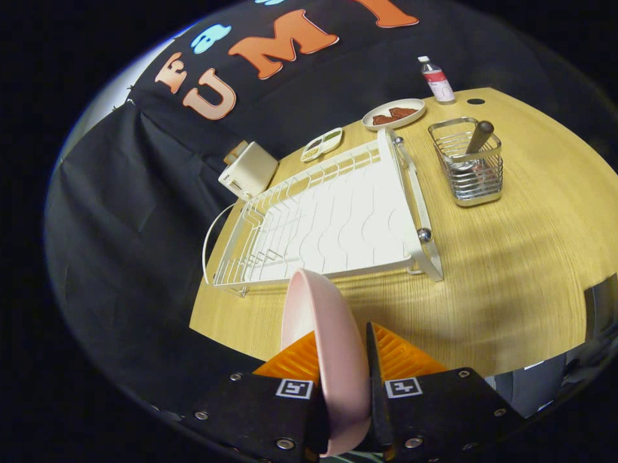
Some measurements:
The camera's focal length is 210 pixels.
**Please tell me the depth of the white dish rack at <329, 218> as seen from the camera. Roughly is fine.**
15 inches.

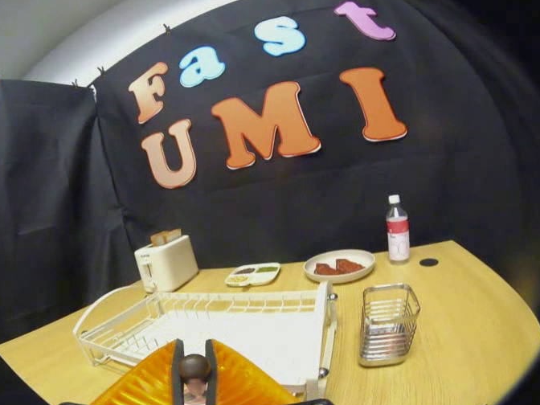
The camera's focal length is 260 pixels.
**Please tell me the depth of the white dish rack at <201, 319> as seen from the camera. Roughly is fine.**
19 inches.

